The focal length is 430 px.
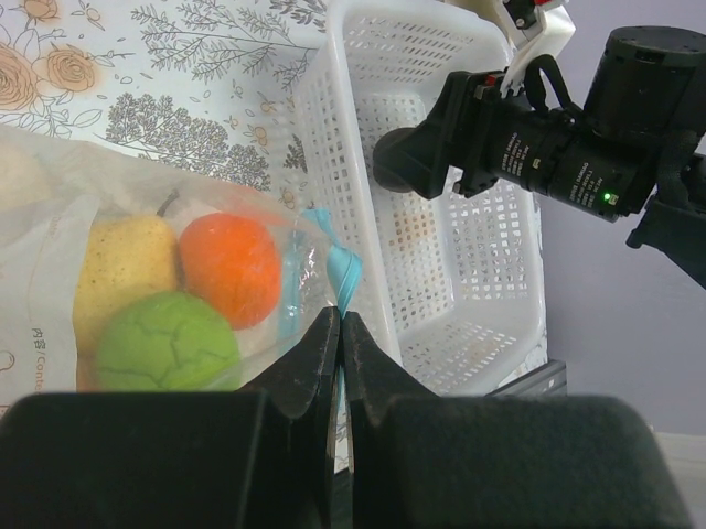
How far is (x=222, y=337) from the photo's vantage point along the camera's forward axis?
0.233 metres

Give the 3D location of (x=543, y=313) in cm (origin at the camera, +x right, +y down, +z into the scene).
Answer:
(23.0, 5.2, 49.7)

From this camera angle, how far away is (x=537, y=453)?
0.102 ft

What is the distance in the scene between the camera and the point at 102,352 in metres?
0.221

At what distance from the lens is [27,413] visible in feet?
0.111

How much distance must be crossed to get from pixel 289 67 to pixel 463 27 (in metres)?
0.170

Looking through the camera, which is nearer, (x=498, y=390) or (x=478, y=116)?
(x=478, y=116)

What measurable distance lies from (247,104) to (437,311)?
0.321 m

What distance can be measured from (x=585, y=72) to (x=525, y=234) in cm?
42.0

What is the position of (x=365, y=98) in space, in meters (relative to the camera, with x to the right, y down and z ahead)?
(0.022, -0.178, 0.451)

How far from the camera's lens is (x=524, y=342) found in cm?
48.5

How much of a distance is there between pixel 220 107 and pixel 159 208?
0.341 ft

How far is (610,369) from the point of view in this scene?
0.729 metres

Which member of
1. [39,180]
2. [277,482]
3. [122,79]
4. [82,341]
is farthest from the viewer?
[122,79]

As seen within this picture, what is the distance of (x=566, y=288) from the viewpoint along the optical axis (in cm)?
76.5

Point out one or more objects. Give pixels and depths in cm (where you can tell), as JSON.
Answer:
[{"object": "yellow fruit", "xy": [124, 270], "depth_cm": 23.5}, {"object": "floral table", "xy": [166, 66], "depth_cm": 31.9}, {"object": "clear zip-top bag", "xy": [66, 187]}, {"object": "white basket", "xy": [463, 331], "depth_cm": 52.5}, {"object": "teal zipper", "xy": [342, 270]}]

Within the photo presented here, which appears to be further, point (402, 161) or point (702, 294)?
point (702, 294)

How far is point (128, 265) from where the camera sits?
0.237m
